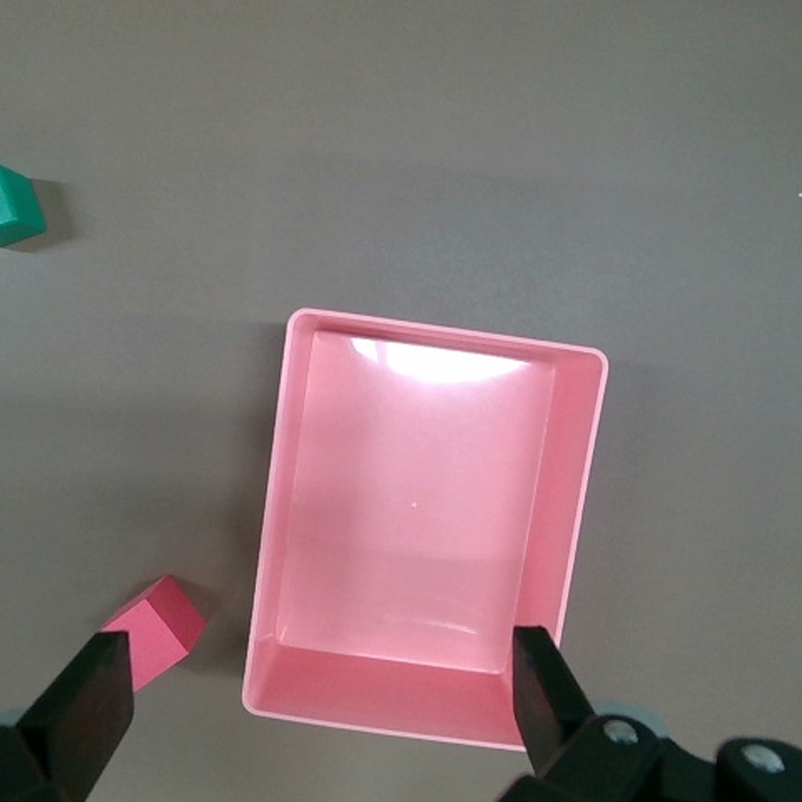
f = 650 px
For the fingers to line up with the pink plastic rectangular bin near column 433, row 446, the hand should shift 3.0 in to the right.
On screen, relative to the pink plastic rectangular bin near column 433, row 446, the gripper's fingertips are lower.
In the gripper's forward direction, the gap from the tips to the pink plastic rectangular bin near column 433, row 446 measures 16.4 in.
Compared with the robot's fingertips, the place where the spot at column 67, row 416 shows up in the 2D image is higher.
